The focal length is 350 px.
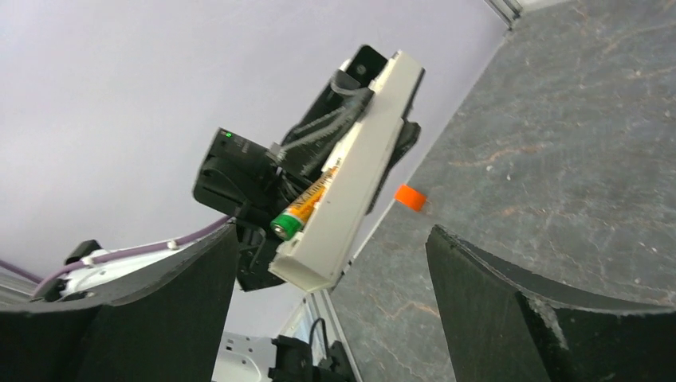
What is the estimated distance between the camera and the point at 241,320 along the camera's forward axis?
811mm

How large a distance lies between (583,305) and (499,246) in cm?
41.9

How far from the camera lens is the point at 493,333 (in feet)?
0.286

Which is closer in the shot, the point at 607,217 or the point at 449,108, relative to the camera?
the point at 607,217

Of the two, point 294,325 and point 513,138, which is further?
point 294,325

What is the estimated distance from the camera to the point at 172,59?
0.626 metres

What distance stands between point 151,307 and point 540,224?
0.443 meters

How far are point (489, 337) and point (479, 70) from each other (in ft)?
2.399

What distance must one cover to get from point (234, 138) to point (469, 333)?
258 millimetres

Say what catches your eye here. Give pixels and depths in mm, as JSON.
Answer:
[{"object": "white rounded remote control", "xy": [359, 159], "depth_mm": 161}]

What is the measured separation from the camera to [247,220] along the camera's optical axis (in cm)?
32.7

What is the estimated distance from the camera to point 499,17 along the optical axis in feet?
2.438

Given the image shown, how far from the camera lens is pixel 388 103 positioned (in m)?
0.183

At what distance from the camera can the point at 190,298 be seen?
99mm

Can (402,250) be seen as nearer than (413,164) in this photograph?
Yes

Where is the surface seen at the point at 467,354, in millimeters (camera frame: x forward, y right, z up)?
(104, 40, -49)

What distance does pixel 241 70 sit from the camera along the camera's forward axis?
65.7 cm

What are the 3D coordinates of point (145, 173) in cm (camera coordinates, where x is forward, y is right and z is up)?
(66.8, -37.2, 3.6)
